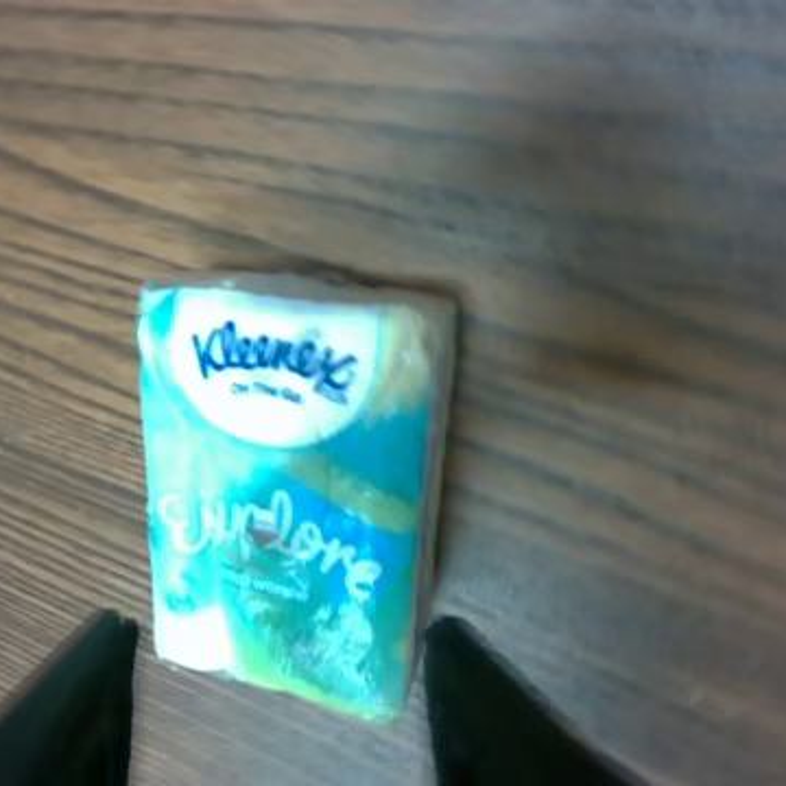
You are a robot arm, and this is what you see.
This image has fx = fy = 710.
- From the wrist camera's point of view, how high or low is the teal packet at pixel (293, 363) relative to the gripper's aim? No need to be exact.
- up: 3 cm
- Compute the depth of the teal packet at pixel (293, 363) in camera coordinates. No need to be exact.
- 11 cm
